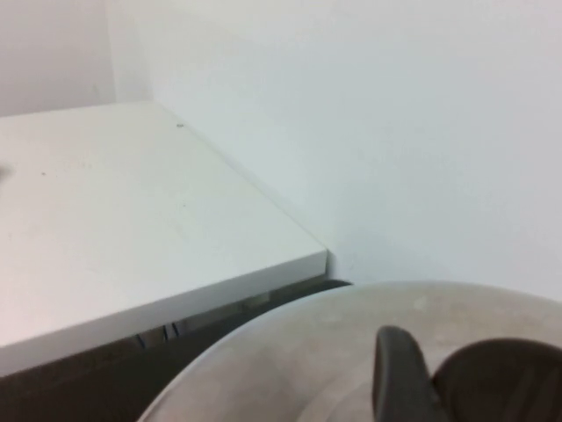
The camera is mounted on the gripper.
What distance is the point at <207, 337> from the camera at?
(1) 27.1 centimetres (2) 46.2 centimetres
2
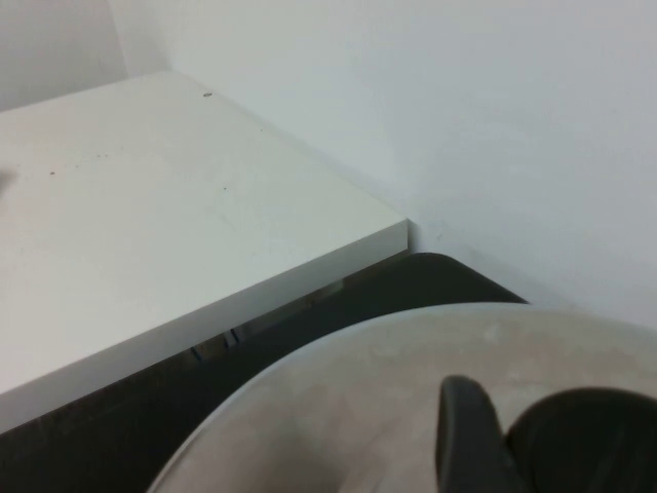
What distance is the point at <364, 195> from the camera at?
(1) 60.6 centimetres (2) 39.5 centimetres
1
